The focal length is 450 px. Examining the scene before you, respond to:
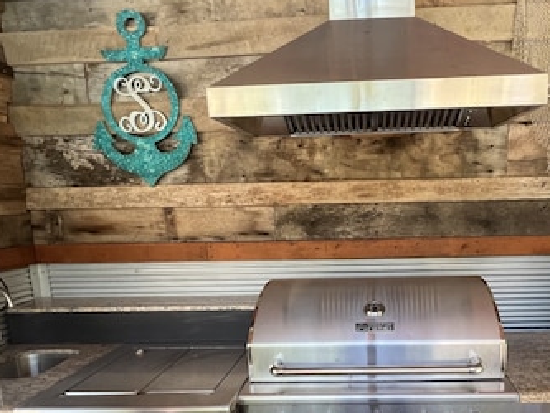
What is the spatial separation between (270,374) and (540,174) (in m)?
1.50

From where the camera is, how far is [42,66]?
245cm

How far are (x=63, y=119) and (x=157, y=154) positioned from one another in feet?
1.55

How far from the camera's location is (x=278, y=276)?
2.22 metres

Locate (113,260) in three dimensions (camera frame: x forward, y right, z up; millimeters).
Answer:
(2393, -761, -284)

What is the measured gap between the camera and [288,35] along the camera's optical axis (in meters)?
2.19

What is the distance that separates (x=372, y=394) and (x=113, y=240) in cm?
153

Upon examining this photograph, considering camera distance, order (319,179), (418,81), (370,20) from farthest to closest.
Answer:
(319,179) → (370,20) → (418,81)

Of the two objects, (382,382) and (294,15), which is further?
(294,15)

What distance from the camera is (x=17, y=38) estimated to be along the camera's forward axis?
8.10 feet

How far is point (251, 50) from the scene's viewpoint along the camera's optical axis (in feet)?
7.31

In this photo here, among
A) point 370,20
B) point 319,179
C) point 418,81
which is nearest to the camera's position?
point 418,81

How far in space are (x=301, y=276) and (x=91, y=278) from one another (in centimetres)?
105

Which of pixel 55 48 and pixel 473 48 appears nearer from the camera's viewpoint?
pixel 473 48

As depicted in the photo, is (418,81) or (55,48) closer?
(418,81)

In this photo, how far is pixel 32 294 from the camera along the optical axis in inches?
96.2

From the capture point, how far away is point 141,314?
218 centimetres

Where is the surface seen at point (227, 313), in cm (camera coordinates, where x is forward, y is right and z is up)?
(207, -20, -49)

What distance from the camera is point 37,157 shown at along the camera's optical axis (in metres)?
2.47

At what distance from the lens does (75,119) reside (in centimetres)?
242

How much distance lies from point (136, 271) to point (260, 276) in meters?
0.61

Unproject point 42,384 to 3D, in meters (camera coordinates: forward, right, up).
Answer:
(1.76, -0.82, -0.66)

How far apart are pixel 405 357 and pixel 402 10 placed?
1.21m
